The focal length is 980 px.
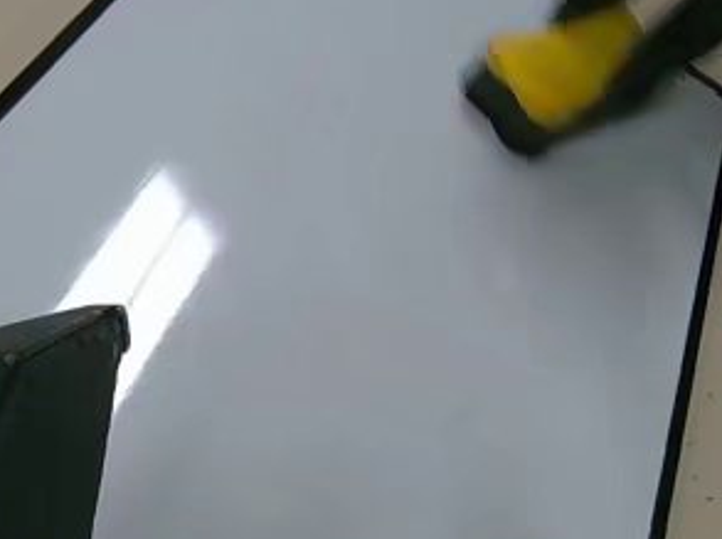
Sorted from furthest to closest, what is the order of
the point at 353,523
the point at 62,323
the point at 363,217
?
the point at 363,217 > the point at 353,523 > the point at 62,323

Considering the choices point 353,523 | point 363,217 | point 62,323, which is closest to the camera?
point 62,323

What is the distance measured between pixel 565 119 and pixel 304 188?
8.7 centimetres

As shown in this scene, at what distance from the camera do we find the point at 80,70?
0.836 feet

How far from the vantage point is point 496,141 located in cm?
29.8

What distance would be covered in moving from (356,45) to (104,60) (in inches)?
3.09

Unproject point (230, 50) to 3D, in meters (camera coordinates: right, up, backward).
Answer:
(-0.038, 0.063, -0.278)

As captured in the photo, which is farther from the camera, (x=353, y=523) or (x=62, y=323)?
(x=353, y=523)

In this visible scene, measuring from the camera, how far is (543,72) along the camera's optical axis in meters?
0.294

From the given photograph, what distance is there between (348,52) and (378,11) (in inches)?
0.94

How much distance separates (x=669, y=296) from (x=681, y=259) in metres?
0.017

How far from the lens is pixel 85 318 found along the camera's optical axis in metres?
0.094

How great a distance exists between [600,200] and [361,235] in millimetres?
85

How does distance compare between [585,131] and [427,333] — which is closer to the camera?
[427,333]

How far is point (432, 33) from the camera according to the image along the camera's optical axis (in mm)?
313

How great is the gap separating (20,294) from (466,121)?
14.5 centimetres

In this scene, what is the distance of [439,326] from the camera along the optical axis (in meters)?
0.257

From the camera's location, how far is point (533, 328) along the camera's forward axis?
267 mm

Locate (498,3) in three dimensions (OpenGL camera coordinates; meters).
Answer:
(0.048, 0.092, -0.334)

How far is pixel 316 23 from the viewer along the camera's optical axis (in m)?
0.297

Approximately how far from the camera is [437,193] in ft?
0.918

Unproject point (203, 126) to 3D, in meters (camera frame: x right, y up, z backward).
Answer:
(-0.042, 0.038, -0.260)

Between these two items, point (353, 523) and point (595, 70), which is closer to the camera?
point (353, 523)
